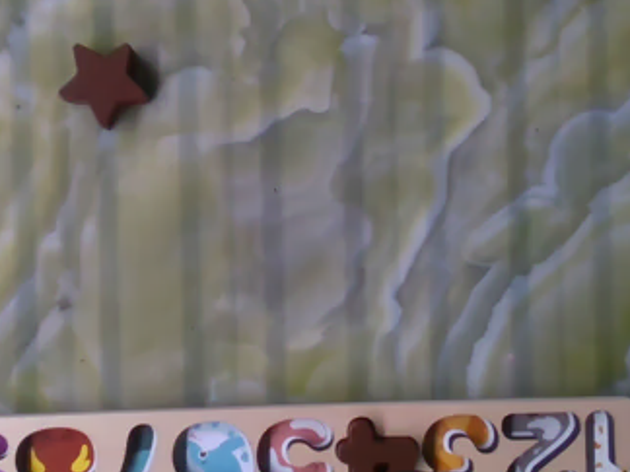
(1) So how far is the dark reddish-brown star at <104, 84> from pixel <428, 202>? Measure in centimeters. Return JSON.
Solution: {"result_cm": 16.4}
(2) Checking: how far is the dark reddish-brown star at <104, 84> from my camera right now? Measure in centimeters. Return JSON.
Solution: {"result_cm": 40.5}
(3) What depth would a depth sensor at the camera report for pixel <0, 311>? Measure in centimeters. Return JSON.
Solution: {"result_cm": 41.6}
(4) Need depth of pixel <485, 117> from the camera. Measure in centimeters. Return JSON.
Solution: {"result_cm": 42.9}
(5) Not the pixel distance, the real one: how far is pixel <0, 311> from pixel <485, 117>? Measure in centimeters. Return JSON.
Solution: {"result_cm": 25.1}
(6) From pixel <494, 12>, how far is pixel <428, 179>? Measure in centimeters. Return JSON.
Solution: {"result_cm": 8.7}
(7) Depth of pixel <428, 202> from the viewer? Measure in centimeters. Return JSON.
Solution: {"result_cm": 42.7}
